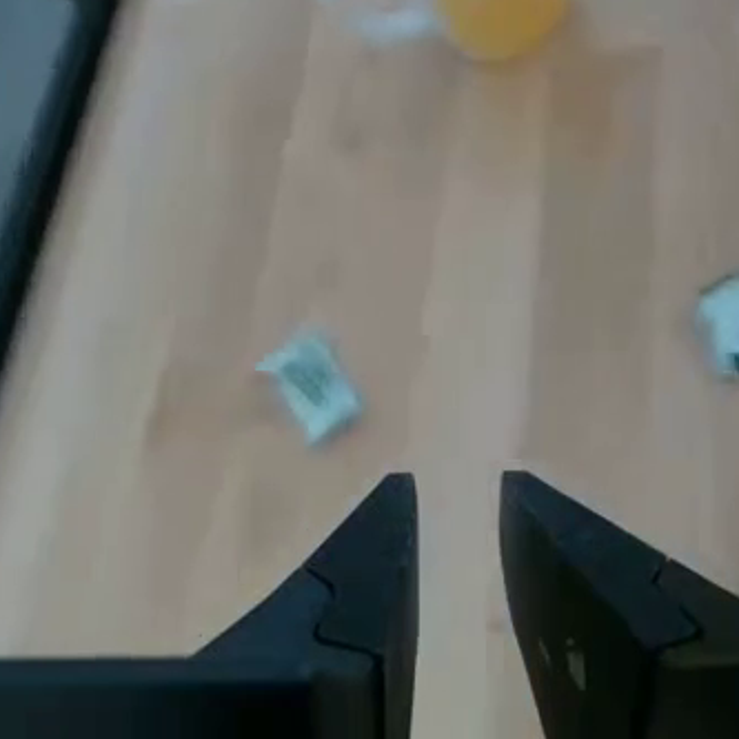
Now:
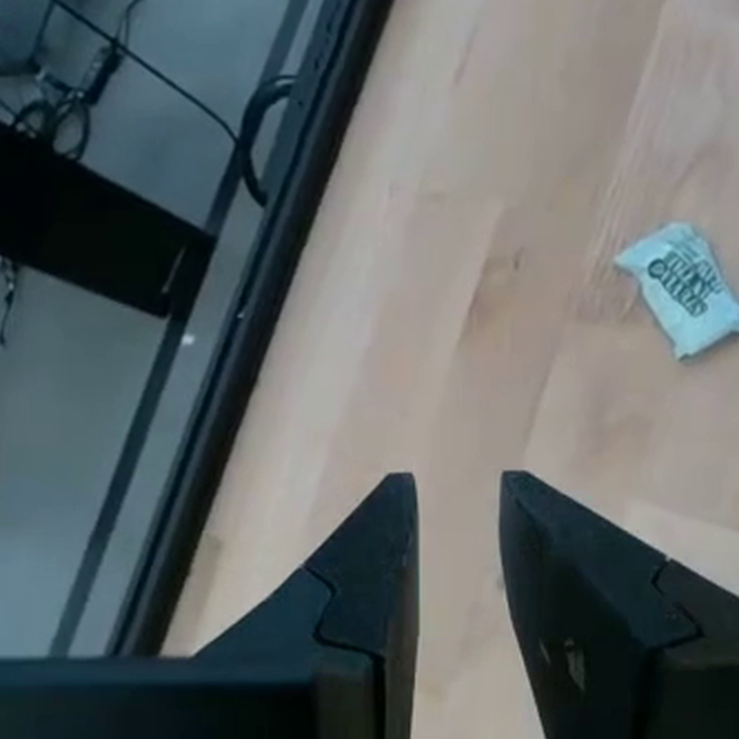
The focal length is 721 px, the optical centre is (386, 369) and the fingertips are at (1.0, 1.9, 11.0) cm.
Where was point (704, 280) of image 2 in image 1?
[326, 375]
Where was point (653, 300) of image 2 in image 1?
[289, 397]
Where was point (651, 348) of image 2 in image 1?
[290, 438]
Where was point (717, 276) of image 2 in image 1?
[335, 370]
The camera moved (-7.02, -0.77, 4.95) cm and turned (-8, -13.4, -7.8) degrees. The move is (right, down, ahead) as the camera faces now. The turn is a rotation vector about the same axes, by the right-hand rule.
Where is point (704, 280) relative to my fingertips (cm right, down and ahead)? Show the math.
Match in image 1: (326, 375)
Lens distortion: small
Corrected for the turn = (326, 375) rotated by (8, 13.4, 7.8) degrees = (502, 277)
Parallax in x = 502 - 704 = -202 px
Pixels from centre = 502 - 386 = 116 px
Depth = (focal length * move right - pixels from centre * move ahead) / parallax = (721 * (-7.02) - 116 * 4.95) / (-202) = (-5061.42 - 574.2) / (-202) = -5635.62 / (-202) = 27.9 cm
Right of the camera = (x - centre x) * depth / focal length = (704 - 386) * 27.9 / 721 = 12.3 cm
Down from the camera = (y - centre y) * depth / focal length = (280 - 369) * 27.9 / 721 = -3.4 cm
Offset = (right, down, depth) - fingertips = (12.3, -3.4, 27.9) - (1.0, 1.9, 11.0) = (11.3, -5.3, 16.9) cm
Would closing now pinch that exact spot? no
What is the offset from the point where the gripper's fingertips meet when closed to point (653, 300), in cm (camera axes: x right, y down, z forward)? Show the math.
Match in image 1: (289, 397)
Lens distortion: small
Corrected for the turn = (289, 397) rotated by (8, 13.4, 7.8) degrees = (462, 294)
Parallax in x = 462 - 653 = -191 px
Pixels from centre = 462 - 386 = 76 px
Depth = (focal length * move right - pixels from centre * move ahead) / parallax = (721 * (-7.02) - 76 * 4.95) / (-191) = (-5061.42 - 376.2) / (-191) = -5437.62 / (-191) = 28.5 cm
Right of the camera = (x - centre x) * depth / focal length = (653 - 386) * 28.5 / 721 = 10.6 cm
Down from the camera = (y - centre y) * depth / focal length = (300 - 369) * 28.5 / 721 = -2.7 cm
Offset = (right, down, depth) - fingertips = (10.6, -2.7, 28.5) - (1.0, 1.9, 11.0) = (9.6, -4.6, 17.5) cm
Would closing now pinch that exact spot? no
